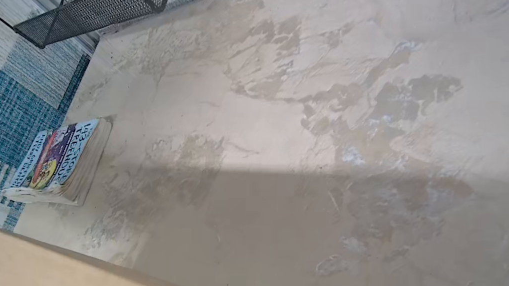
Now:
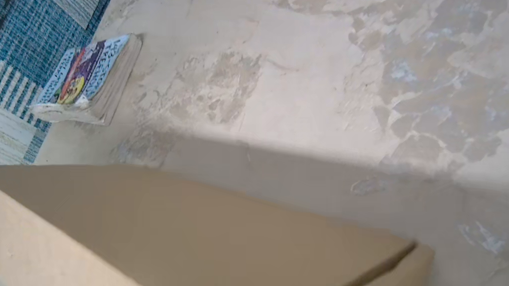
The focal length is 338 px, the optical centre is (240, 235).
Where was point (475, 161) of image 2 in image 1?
[425, 241]
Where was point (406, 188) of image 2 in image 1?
[367, 268]
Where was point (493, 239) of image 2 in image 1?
out of view
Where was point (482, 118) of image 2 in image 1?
[426, 199]
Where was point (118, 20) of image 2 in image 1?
[88, 102]
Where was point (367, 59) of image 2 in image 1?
[319, 143]
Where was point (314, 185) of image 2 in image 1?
[282, 265]
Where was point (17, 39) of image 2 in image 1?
out of view
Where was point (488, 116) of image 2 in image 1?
[431, 197]
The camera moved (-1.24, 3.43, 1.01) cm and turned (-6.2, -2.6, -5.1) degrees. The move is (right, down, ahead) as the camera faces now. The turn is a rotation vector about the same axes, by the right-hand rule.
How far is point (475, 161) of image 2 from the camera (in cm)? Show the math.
Same point in image 1: (425, 241)
Lens distortion: small, but non-square pixels can throw off triangulation
Depth ≈ 21.4 cm
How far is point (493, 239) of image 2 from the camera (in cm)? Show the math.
Same point in image 1: out of view, so can't triangulate
Depth ≈ 19.7 cm
